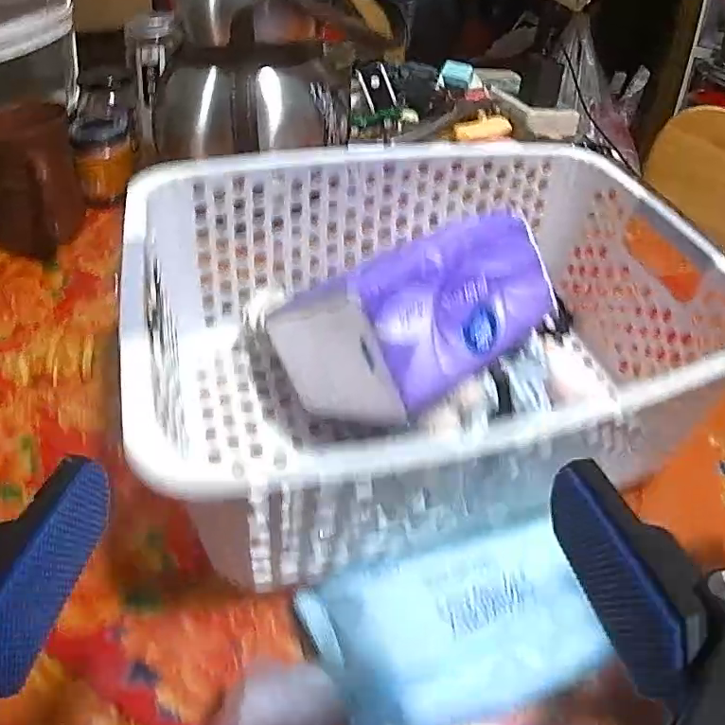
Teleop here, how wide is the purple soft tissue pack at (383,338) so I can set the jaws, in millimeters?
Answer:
The purple soft tissue pack at (383,338): about 69 millimeters.
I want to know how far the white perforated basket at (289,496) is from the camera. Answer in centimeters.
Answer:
Its depth is about 17.2 centimeters.
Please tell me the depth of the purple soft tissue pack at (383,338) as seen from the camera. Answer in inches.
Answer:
Looks like 9.6 inches.
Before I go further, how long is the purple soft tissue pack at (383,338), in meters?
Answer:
Probably 0.149 meters.
